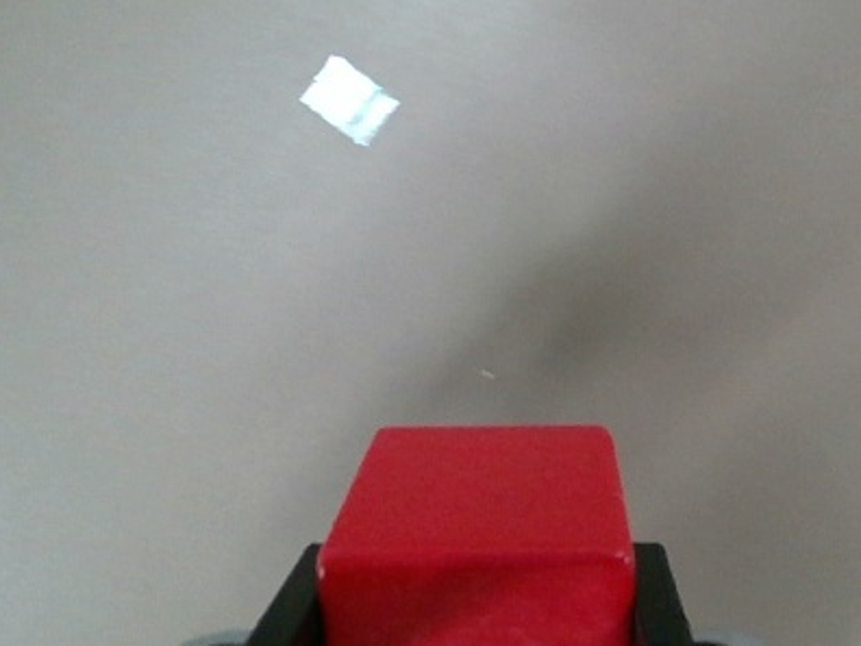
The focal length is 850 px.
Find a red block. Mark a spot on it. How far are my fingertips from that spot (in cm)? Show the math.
Where the fingertips would meet: pixel (482, 587), depth ≈ 16.4 cm
Red block: pixel (477, 557), depth ≈ 13.0 cm
Ahead = object depth - fingertip depth = 13.0 - 16.4 = -3.4 cm
Right of the fingertips ≈ 0.1 cm
Down from the fingertips ≈ -1.7 cm
Total distance = √(ahead² + right² + down²) = √((-3.4)² + 0.1² + (-1.7)²) = 3.8 cm
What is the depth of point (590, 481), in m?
0.151
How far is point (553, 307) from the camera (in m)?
0.371
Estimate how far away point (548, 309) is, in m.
0.371
